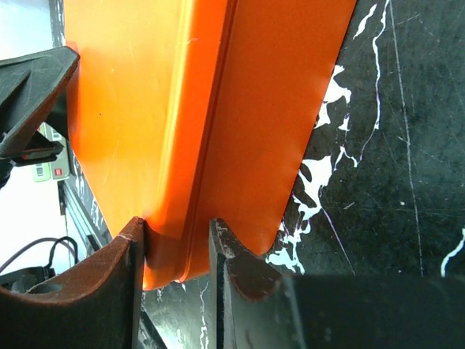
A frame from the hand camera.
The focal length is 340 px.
How far does the hand need to go straight ahead to be even with the orange compartmented box at column 197, row 88 (inches)?
0.6in from the fingertips.
Is the robot's tool lined up with the orange compartmented box at column 197, row 88, allowing 1.2in of error? True or false?
false
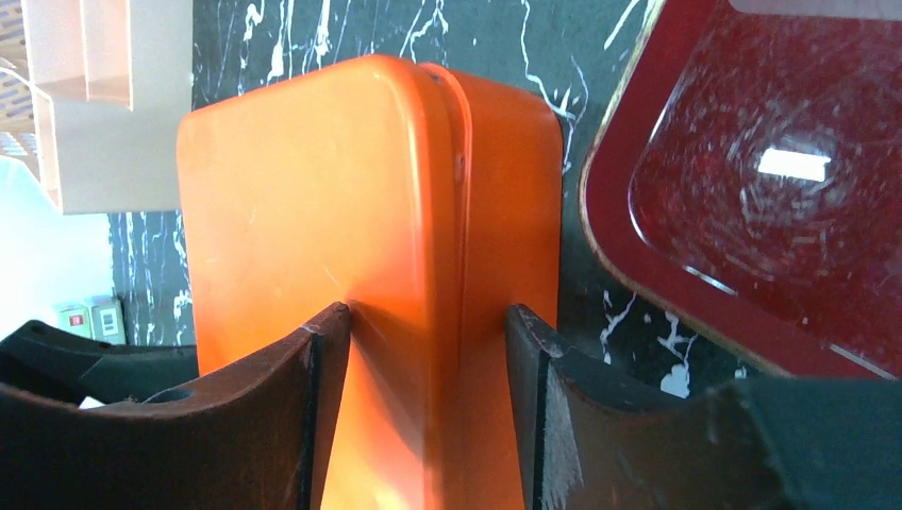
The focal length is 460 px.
How far does the hand need to go straight ahead to be even with the dark red tray at column 744, row 174 (inches)?
0.6in from the fingertips.
